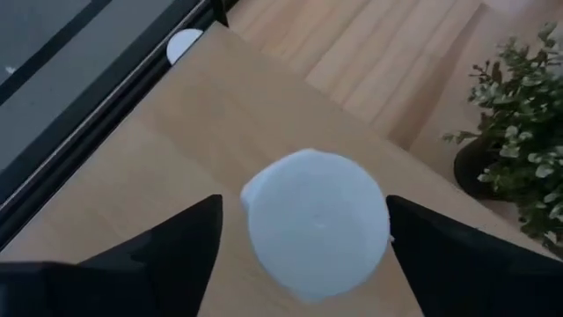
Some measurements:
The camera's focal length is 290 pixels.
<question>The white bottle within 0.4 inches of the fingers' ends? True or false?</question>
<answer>False.</answer>
